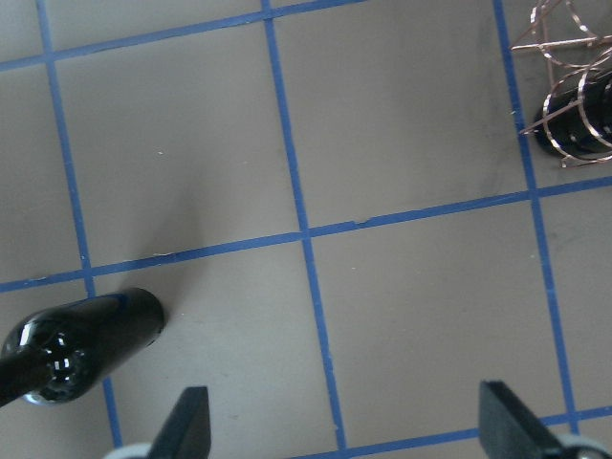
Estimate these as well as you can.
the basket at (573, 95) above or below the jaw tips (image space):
above
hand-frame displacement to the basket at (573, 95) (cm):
right: 24.1; up: 16.2; forward: 27.6
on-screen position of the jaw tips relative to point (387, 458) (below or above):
above
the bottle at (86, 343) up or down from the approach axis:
down
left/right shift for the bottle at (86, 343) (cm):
left: 17.2
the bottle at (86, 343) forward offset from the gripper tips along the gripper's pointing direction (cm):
15.5
